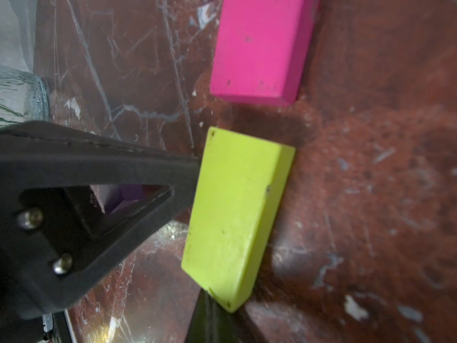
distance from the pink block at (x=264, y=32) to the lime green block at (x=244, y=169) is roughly 1.5 inches
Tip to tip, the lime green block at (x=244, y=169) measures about 2.3 inches.
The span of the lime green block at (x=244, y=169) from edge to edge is 1.2 inches.
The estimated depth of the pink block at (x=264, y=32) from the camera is 2.4 inches.
